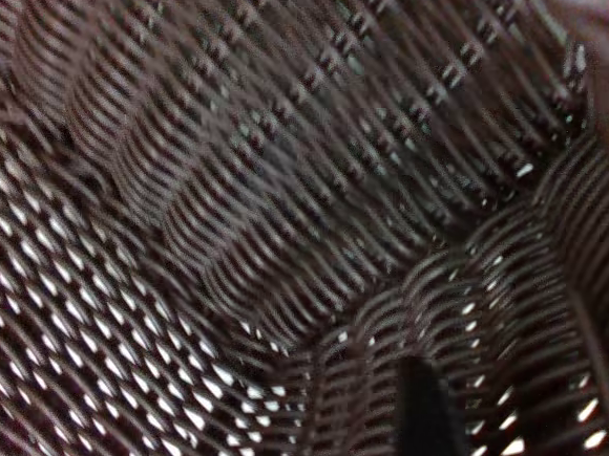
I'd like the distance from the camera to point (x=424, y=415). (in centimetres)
10.3 centimeters
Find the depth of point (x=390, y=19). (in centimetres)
18.3 centimeters
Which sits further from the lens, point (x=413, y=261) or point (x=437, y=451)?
point (x=413, y=261)
